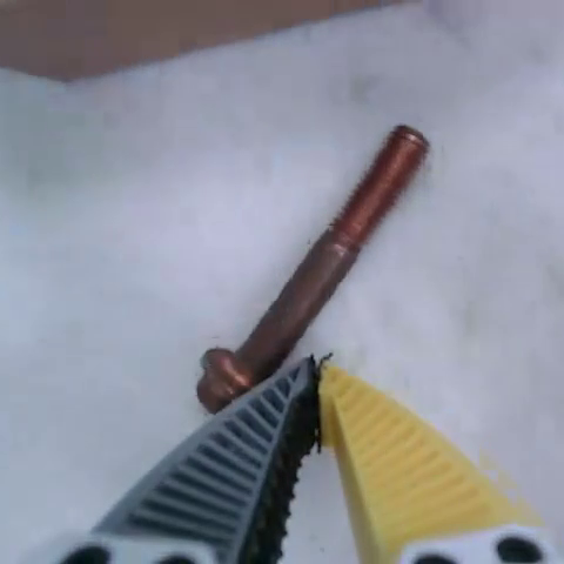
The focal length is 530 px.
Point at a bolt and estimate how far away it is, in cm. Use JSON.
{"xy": [314, 264], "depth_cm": 13.6}
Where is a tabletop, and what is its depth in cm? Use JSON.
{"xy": [559, 235], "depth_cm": 14.2}
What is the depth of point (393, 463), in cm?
9.8
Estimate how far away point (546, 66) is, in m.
0.135
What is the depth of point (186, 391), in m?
0.145
